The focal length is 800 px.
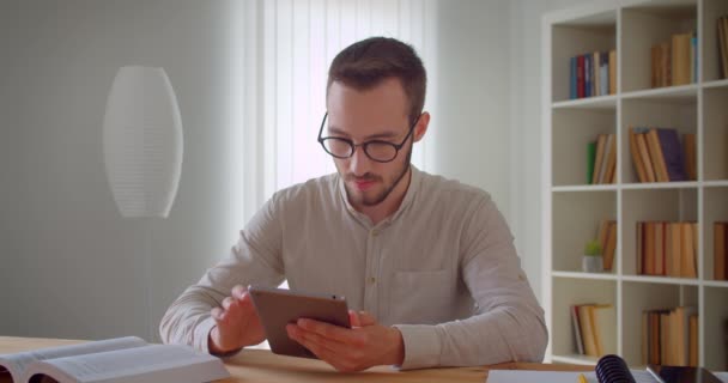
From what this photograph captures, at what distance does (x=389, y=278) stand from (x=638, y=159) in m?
1.89

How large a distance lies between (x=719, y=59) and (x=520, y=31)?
5.23 ft

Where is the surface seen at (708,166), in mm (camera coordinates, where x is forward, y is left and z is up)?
(3068, -1316, 94)

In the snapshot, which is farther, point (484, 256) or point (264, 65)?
point (264, 65)

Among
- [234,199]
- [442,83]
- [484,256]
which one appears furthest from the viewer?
[442,83]

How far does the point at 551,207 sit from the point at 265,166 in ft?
4.40

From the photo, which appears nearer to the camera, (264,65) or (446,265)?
(446,265)

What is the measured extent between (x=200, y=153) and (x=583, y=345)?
1953 mm

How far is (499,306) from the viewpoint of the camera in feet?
5.35

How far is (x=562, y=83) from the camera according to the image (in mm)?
3701

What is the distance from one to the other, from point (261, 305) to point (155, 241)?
2.31 meters

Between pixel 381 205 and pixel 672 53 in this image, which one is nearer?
pixel 381 205

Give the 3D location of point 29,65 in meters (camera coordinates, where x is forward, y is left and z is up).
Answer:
(3.31, 1.38, 0.52)

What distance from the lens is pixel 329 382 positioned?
4.21 ft

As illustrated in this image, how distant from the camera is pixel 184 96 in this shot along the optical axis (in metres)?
3.59

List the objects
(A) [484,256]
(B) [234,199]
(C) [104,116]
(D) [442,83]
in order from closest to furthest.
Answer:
(A) [484,256] < (C) [104,116] < (B) [234,199] < (D) [442,83]

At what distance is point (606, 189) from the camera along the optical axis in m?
3.44

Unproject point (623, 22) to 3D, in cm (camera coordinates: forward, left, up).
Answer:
(335, -108, 71)

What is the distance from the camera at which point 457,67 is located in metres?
4.46

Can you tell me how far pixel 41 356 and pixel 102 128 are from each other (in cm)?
217

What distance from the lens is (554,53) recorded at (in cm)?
368

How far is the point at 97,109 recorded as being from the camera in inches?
134

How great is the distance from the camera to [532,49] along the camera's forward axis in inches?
176
